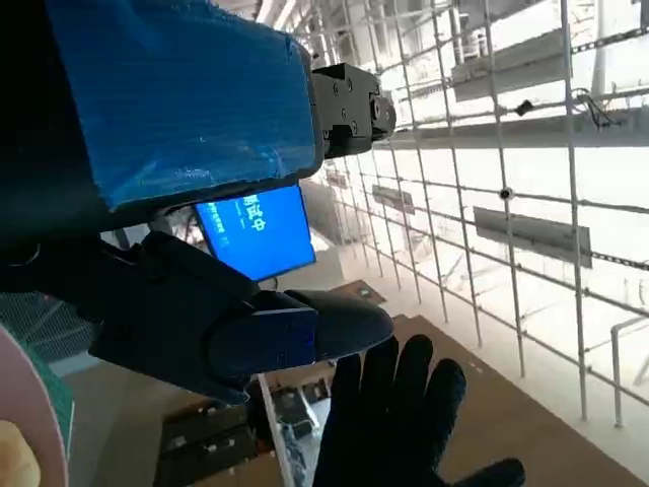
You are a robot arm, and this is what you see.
distance from the surface at (153, 455) to the surface at (539, 158)? Tell me briefly.
Just about 3.13 m.
What's the range from the camera to the surface at (539, 158)? Answer in a sentence.
I'd estimate 2.56 m.
What is the depth value of the surface at (103, 443)? Answer in a sentence.
The camera is 2.03 m from the surface at (103, 443).
What distance separates the surface at (148, 467) from the camera? Answer in a sentence.
The surface at (148, 467) sits about 2.39 m away.
Guess how far the surface at (581, 20) is from the lens. Answer in a sentence.
I'd estimate 1.99 m.
The surface at (386, 42) from the surface at (103, 443), distance? Answer in a sentence.
I'd say 3.81 m.
